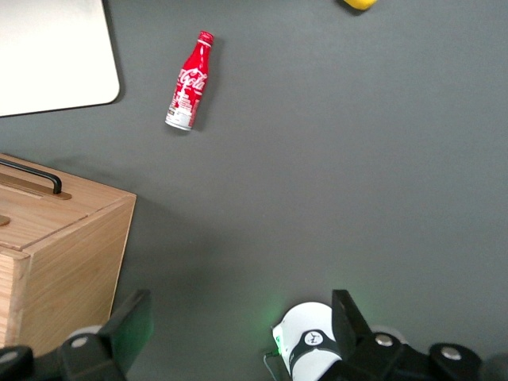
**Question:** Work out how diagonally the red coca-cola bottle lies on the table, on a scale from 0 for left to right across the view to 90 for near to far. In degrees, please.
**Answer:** 69°

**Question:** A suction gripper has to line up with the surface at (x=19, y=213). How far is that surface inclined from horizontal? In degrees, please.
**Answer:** 88°

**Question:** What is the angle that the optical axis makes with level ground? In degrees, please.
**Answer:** 77°

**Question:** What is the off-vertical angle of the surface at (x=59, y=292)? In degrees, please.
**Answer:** 3°

